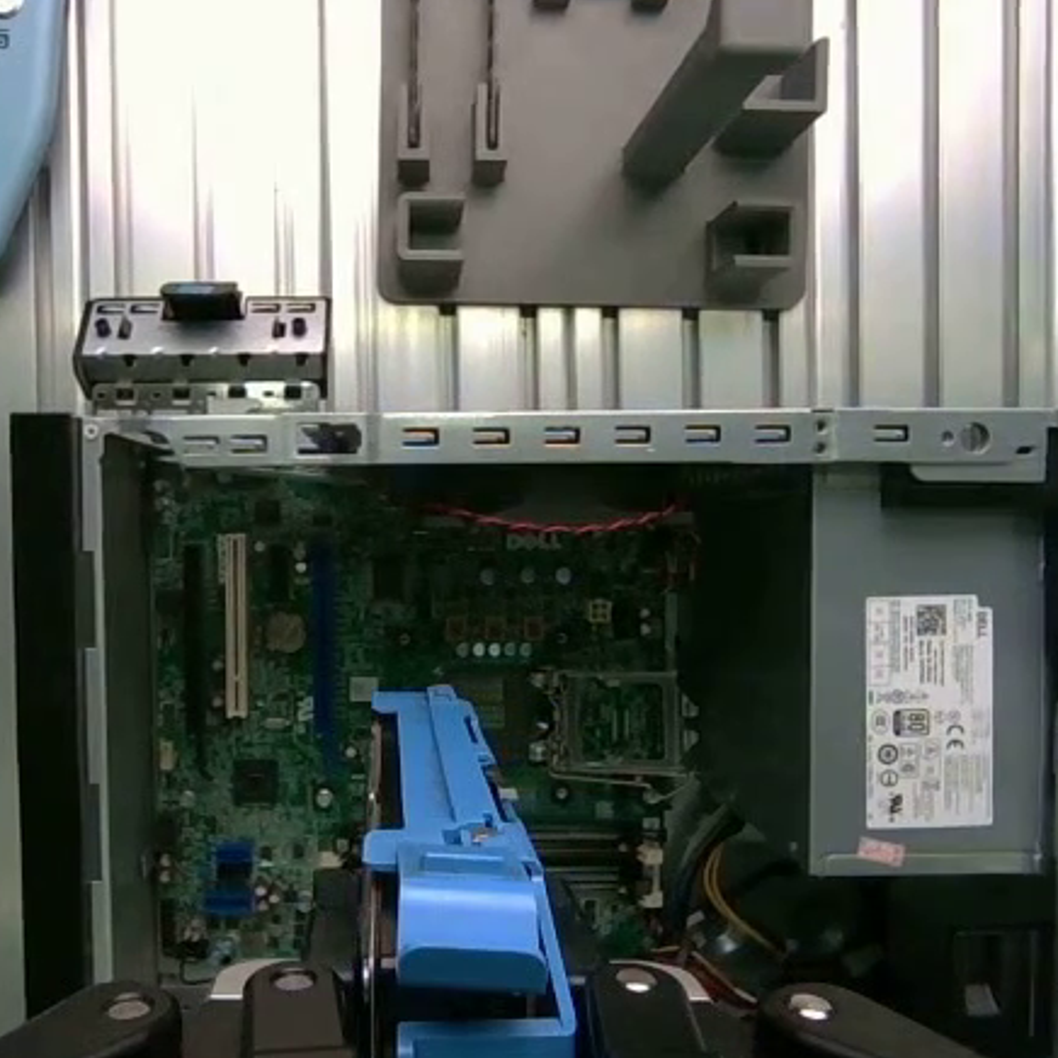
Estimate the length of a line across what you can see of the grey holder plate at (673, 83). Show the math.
Real span: about 19.7 cm
Opposite edges: (381, 123), (806, 130)
Apparent span = sqrt((806 - 381)^2 + (130 - 123)^2) = 425 px
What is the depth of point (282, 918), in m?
0.461
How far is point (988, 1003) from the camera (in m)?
0.322
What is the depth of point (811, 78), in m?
0.429
